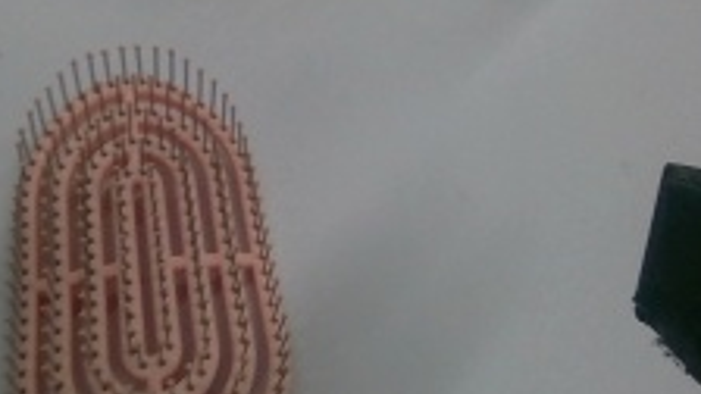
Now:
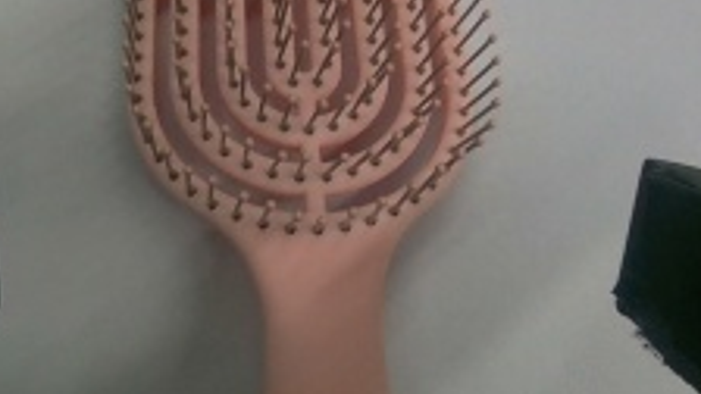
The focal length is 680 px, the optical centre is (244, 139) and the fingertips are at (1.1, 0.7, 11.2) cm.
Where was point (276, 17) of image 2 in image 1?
[129, 312]
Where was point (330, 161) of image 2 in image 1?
out of view
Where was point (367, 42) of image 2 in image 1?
[200, 324]
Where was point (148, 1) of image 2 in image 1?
[31, 308]
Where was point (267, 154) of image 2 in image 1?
out of view
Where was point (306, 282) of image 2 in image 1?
out of view
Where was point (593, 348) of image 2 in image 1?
out of view
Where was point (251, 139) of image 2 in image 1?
out of view
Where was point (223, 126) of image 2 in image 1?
out of view
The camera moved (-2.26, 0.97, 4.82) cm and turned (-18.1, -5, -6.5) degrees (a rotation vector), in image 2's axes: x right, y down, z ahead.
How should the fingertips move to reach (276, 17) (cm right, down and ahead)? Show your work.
In image 1: (129, 312)
Lens distortion: small
Corrected for the turn = (129, 312) rotated by (18.1, 5, 6.5) degrees = (186, 83)
Parallax in x = 186 − 276 = -90 px
Pixels from centre = 186 − 244 = -58 px
Depth = (focal length × move right − pixels from centre × move ahead) / parallax = (680 × (-2.26) − (-58) × 4.82) / (-90) = (-1536.8 − (-279.56)) / (-90) = -1257.24 / (-90) = 14.0 cm
Right of the camera = (x − centre x) × depth / focal length = (276 − 244) × 14.0 / 680 = 0.7 cm
Down from the camera = (y − centre y) × depth / focal length = (17 − 139) × 14.0 / 680 = -2.5 cm
From the fingertips = (right, down, depth) − fingertips = (0.7, -2.5, 14.0) − (1.1, 0.7, 11.2) = (-0.4, -3.2, 2.8) cm
Between the fingers? no
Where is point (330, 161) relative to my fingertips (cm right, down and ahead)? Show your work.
In image 1: out of view, so can't triangulate
Depth ≈ 12.7 cm
Right of the camera = (x − centre x) × depth / focal length = (330 − 244) × 12.7 / 680 = 1.6 cm
Down from the camera = (y − centre y) × depth / focal length = (161 − 139) × 12.7 / 680 = 0.4 cm
From the fingertips = (right, down, depth) − fingertips = (1.6, 0.4, 12.7) − (1.1, 0.7, 11.2) = (0.5, -0.3, 1.5) cm
Between the fingers? maybe
